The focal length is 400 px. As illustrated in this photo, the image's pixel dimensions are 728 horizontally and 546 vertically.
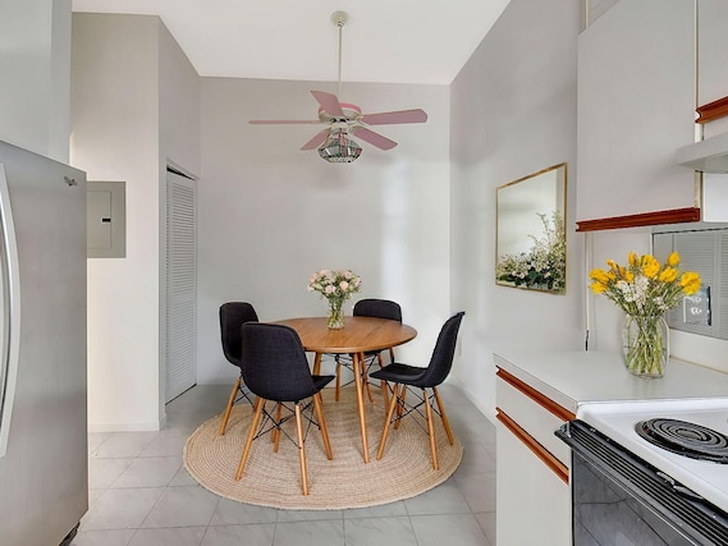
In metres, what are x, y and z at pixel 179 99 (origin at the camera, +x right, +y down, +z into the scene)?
(-1.63, -1.54, 3.49)

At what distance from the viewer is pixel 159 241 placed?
3023mm

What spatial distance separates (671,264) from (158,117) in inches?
129

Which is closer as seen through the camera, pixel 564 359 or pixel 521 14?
pixel 564 359

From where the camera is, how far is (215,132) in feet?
13.5

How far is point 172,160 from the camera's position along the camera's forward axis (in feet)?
10.9

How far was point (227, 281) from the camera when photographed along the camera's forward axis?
4145 millimetres

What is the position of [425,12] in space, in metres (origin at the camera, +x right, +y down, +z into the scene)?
(0.46, -1.97, 3.04)

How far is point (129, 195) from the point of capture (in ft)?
9.78

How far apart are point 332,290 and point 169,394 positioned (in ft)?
6.26

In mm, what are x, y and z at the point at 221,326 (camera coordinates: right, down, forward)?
(-1060, 400, 2946)

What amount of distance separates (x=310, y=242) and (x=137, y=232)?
1696mm

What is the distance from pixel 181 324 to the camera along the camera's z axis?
12.4ft

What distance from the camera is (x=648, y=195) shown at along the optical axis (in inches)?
51.4

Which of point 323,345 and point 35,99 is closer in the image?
point 35,99

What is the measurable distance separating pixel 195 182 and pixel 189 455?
8.67ft

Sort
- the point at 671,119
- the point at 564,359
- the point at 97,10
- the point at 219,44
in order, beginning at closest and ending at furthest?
the point at 671,119 → the point at 564,359 → the point at 97,10 → the point at 219,44

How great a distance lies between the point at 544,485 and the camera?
1320 millimetres

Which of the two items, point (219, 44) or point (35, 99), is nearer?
point (35, 99)

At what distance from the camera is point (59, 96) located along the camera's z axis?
1.86m

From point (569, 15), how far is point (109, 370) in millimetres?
3811

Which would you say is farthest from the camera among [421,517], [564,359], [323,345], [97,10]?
[97,10]

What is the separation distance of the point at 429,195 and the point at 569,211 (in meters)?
2.19
